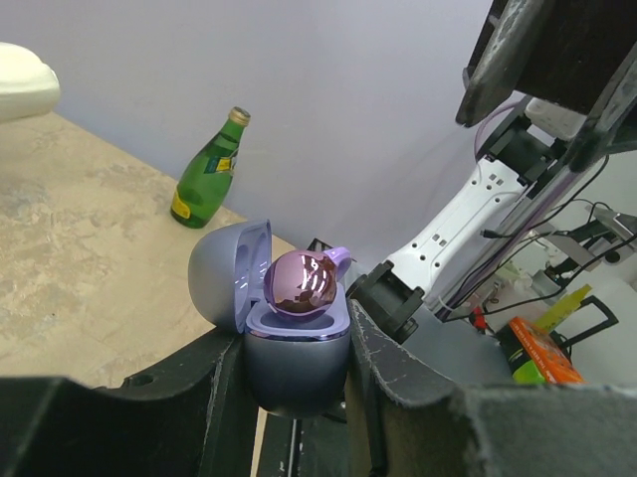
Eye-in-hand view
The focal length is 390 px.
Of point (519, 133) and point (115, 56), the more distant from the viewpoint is point (115, 56).
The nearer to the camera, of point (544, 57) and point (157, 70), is point (544, 57).
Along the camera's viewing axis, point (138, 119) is 66.0 cm out.
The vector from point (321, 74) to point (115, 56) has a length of 33.1 cm.
